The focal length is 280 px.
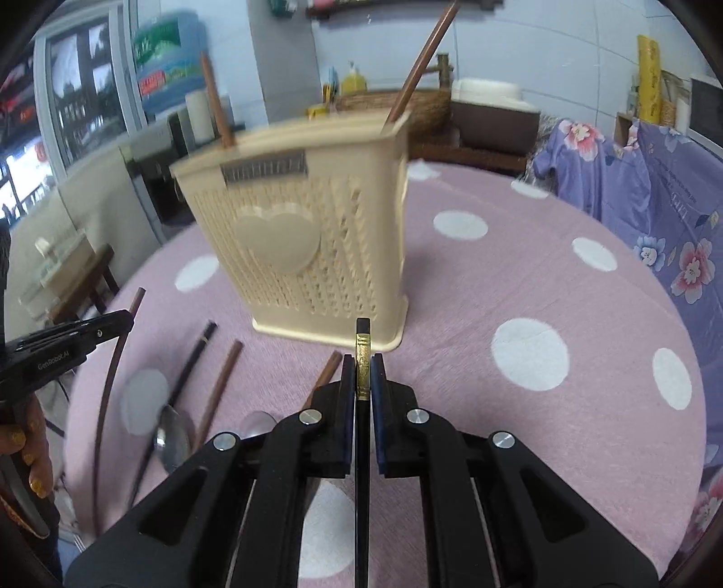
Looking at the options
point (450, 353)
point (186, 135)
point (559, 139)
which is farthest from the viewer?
point (186, 135)

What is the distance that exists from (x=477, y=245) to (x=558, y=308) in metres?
0.12

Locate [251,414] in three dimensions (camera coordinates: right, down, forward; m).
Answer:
(-0.075, 0.083, 0.165)

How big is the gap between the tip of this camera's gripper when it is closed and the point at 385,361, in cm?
7.6

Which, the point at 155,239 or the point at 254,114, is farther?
the point at 155,239

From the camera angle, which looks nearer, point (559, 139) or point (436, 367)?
point (436, 367)

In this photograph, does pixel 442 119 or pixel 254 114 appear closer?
pixel 442 119

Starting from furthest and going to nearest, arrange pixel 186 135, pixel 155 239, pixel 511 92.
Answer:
pixel 155 239 → pixel 186 135 → pixel 511 92

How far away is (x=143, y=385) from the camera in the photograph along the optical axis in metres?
0.20

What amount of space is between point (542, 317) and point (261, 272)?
23.3 cm

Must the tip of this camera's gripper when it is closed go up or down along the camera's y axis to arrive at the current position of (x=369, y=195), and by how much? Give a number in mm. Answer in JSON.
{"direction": "up", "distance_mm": 80}

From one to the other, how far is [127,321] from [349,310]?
0.589 ft

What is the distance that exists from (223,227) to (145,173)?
1.02 m

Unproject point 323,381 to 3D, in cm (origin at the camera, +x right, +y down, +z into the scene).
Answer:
(-2.7, 6.4, 19.0)

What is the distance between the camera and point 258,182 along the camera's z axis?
0.13 meters

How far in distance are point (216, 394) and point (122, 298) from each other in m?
0.29

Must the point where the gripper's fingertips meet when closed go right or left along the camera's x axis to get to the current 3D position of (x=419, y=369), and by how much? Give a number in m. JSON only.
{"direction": "right", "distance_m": 0.040}

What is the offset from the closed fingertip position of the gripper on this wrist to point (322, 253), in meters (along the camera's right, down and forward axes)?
(-0.023, -0.058, 0.024)

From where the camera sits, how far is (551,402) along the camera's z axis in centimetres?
15.2

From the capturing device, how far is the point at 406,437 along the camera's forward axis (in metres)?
0.07

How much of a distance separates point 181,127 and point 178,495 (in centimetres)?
94.6

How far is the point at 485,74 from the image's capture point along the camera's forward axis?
734 mm

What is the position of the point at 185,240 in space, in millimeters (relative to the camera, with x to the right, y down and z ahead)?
(-302, -89, 402)

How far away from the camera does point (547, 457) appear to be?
0.411ft

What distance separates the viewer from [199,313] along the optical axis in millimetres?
264

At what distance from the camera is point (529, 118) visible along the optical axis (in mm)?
466

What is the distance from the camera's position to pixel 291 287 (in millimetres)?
183
